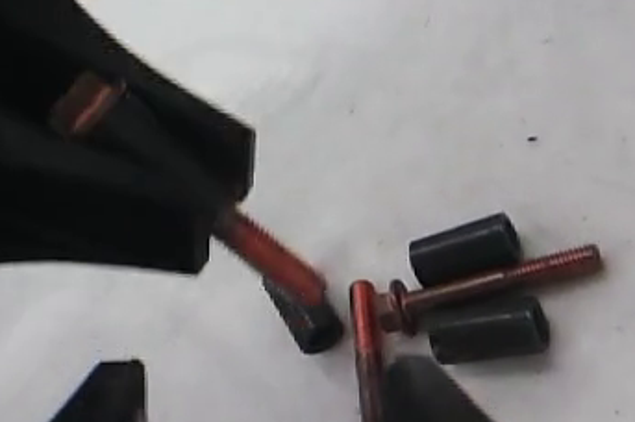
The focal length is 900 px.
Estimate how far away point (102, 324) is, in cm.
39.2
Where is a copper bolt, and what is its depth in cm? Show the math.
Pixel: (400, 308)
Endpoints: (378, 311), (599, 271)
Span in pixels = sqrt((599 - 378)**2 + (311 - 271)**2) = 225 px
Real span ~ 7.2 cm
Depth = focal length * real span / span in pixels = 900 * 7.2 / 225 = 28.8 cm
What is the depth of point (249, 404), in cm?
33.4
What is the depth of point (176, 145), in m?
0.185
